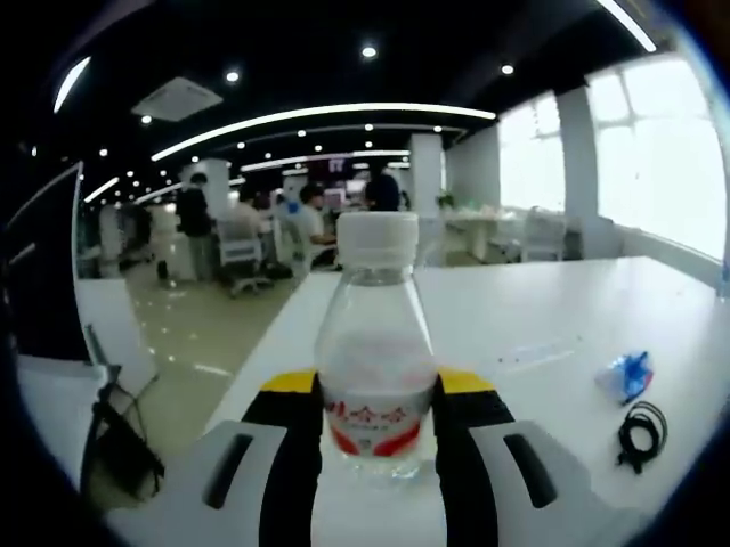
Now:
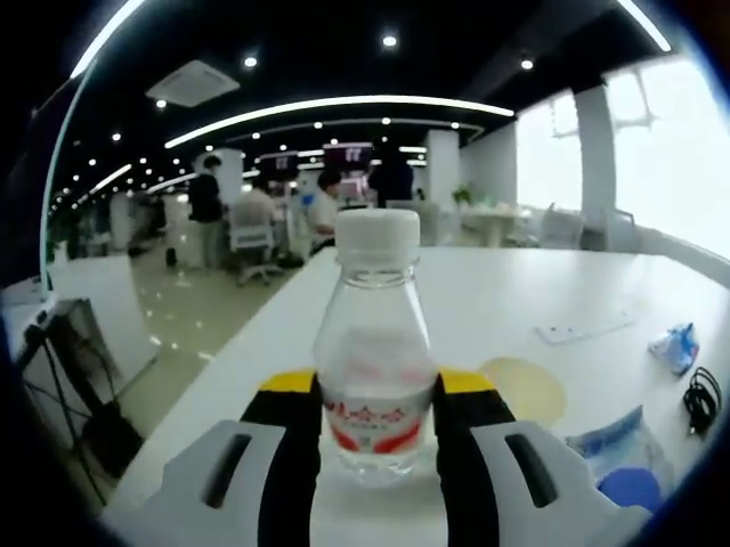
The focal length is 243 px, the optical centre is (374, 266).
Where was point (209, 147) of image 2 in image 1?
[195, 158]
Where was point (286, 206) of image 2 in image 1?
[273, 217]
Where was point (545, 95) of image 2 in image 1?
[527, 97]
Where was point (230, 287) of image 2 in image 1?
[223, 299]
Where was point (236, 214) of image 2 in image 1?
[224, 229]
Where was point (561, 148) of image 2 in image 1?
[544, 149]
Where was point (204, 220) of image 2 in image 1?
[194, 234]
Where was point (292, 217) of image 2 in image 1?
[279, 226]
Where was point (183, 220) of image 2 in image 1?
[171, 230]
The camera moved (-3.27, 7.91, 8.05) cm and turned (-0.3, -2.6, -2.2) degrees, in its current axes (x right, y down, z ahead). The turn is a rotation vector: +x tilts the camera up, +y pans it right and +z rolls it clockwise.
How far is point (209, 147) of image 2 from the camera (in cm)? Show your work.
In image 1: (195, 158)
Lens distortion: too large to triangulate
Depth ~ 403.1 cm
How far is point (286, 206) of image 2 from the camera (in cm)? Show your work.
In image 1: (273, 217)
Lens distortion: too large to triangulate
Depth ~ 294.6 cm
